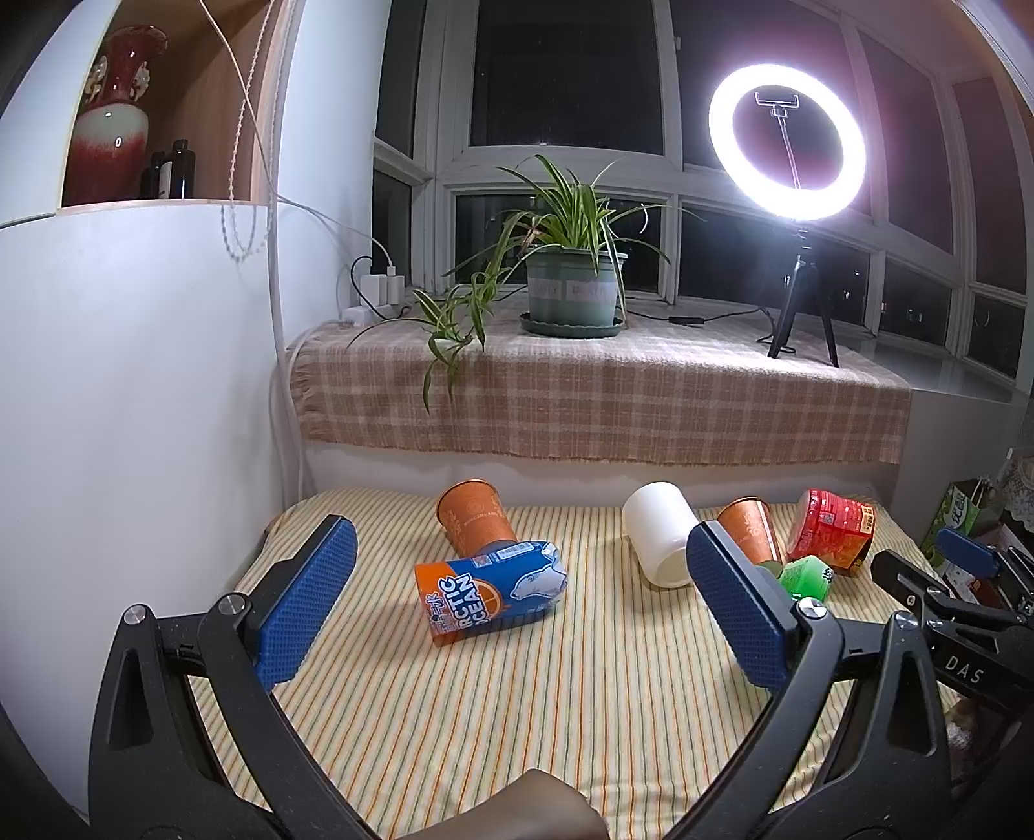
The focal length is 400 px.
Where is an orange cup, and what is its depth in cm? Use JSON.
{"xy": [472, 517], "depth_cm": 37.3}
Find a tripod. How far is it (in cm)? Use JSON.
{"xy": [806, 278], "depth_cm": 43.8}
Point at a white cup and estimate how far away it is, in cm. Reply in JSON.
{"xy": [658, 520], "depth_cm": 35.3}
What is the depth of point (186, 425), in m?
0.302
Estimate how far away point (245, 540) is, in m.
0.390
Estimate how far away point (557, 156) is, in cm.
96.4
